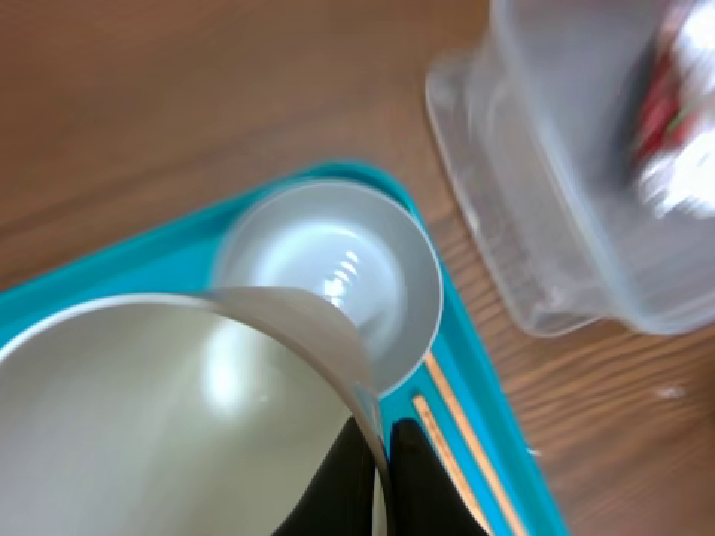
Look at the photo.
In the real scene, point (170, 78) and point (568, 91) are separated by 265 mm, point to point.
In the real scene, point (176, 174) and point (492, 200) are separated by 202 mm, point to point.
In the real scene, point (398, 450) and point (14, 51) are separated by 365 mm, point to point.
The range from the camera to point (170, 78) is 316 mm.
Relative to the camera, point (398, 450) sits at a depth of 78 mm.
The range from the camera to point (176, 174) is 309 mm.
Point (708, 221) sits 318 mm from the camera.
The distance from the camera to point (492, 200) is 313 mm.
